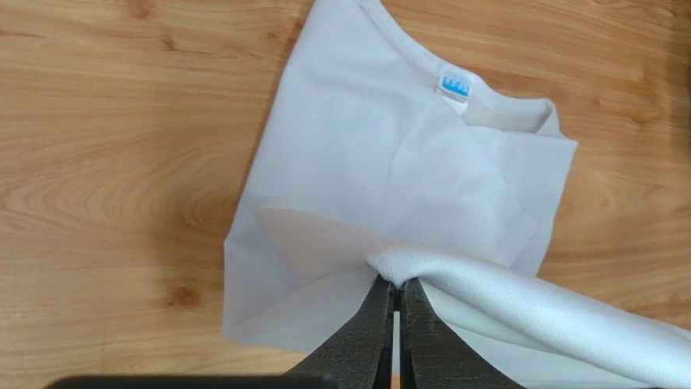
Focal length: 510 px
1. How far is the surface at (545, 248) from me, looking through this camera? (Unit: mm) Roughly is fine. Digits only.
390
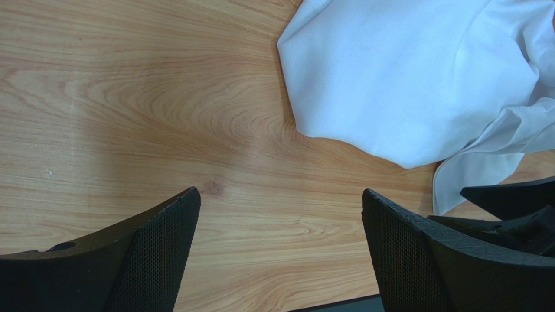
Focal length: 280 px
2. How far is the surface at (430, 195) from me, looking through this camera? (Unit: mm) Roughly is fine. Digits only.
329
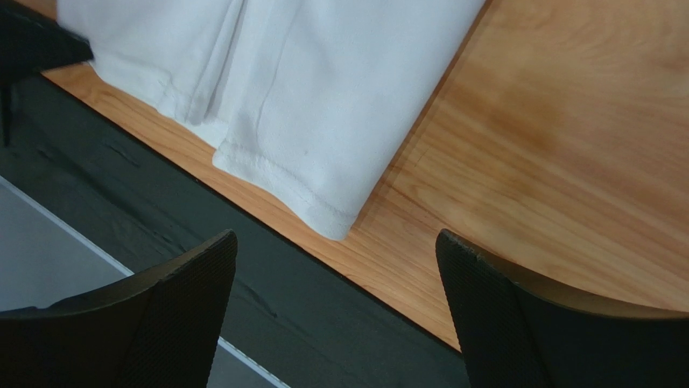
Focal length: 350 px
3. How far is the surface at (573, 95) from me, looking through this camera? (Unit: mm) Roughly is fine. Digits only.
141
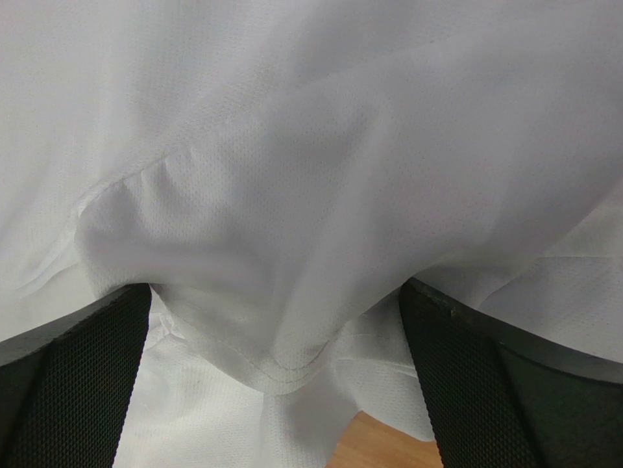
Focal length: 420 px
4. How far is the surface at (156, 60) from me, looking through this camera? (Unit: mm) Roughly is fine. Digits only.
142
